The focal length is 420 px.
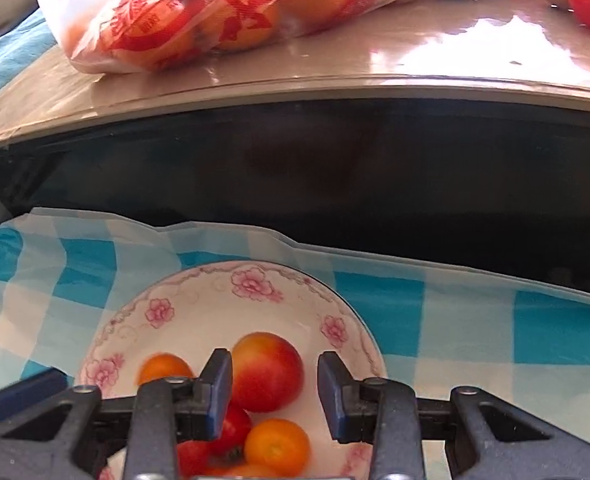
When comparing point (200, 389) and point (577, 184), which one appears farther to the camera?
point (577, 184)

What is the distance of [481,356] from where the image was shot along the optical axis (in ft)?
0.71

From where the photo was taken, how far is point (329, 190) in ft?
0.73

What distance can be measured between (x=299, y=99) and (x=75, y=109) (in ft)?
0.43

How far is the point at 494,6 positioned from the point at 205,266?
0.23 metres

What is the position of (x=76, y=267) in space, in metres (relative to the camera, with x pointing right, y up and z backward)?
(-0.178, -0.021, -0.313)

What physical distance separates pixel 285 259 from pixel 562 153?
6.52 inches

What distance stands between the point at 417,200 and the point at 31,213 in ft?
0.99

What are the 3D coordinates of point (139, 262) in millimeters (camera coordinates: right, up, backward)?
(-115, -16, -299)

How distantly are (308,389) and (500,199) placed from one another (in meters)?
0.14

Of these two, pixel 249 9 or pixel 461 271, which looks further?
pixel 461 271

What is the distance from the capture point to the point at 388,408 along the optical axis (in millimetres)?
84

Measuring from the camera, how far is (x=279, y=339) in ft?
0.70

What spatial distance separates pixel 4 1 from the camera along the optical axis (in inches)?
32.32

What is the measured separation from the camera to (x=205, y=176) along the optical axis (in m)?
0.24

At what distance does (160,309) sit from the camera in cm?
26.0

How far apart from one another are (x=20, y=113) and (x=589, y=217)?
0.35 metres

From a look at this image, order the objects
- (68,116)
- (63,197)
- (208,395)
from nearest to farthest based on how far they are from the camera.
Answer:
(208,395), (68,116), (63,197)

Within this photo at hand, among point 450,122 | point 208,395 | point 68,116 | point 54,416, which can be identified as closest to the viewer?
point 54,416

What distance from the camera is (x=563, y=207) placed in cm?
18.4

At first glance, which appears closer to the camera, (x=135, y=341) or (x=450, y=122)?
(x=450, y=122)

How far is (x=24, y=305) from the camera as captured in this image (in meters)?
0.30

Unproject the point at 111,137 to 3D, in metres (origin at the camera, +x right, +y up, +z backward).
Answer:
(-0.104, 0.060, -0.223)
